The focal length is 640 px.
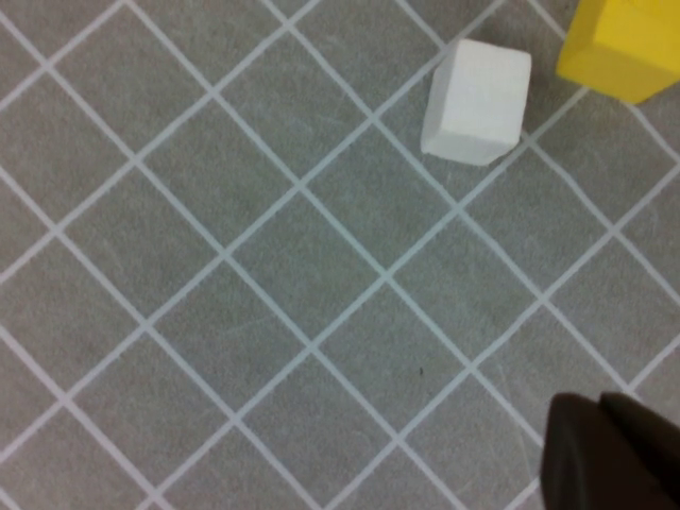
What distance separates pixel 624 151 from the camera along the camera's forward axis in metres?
0.25

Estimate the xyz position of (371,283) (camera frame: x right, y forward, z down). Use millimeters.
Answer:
(13, 244, 5)

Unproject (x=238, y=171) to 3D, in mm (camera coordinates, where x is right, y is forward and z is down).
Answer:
(-37, 243, -37)

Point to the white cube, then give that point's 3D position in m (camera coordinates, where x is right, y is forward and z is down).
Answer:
(476,101), at (0.046, 0.214, -0.056)

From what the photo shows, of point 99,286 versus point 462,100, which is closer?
point 462,100

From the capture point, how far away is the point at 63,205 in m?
0.24

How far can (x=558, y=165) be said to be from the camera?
0.825 feet

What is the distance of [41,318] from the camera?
23.6cm

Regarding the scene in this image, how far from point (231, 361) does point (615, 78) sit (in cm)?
17.5

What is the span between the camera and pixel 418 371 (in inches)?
9.62

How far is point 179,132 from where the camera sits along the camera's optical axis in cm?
24.2

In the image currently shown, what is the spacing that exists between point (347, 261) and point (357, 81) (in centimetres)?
7.0

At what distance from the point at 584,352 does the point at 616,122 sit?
0.09 metres

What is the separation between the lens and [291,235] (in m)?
0.24

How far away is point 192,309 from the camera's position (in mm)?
240

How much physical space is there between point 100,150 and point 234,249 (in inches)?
2.41

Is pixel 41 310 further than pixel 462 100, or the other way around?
pixel 41 310
